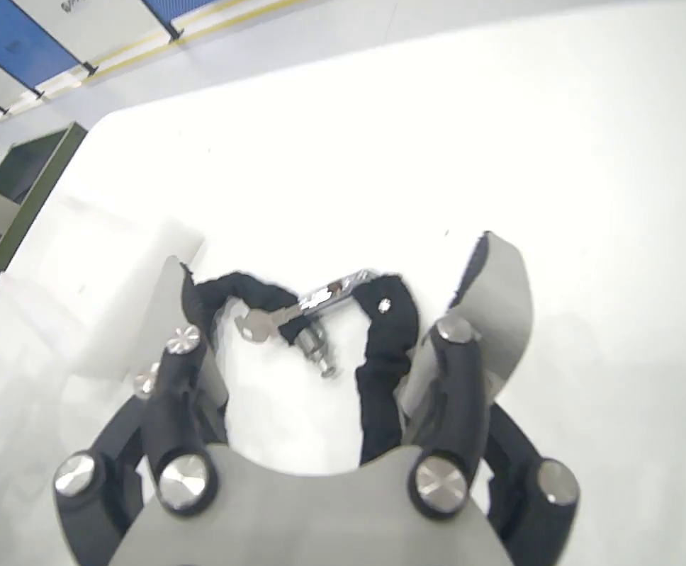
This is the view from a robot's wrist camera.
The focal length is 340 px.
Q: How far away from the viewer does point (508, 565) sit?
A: approximately 5.2 cm
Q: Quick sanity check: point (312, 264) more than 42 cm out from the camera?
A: no
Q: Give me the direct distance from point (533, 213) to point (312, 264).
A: approximately 16.0 cm
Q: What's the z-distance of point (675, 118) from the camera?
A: approximately 21.3 cm
